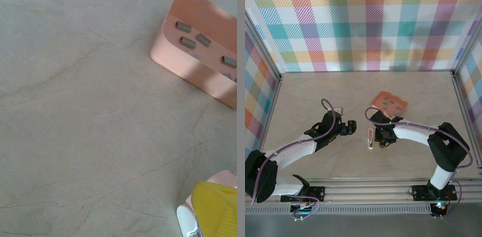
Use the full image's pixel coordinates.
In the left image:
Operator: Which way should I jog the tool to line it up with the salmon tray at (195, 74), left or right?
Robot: right
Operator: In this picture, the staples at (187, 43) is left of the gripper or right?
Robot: right
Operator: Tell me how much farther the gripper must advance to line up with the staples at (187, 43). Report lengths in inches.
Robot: 10
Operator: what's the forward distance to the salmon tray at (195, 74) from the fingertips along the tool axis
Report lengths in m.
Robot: 0.20
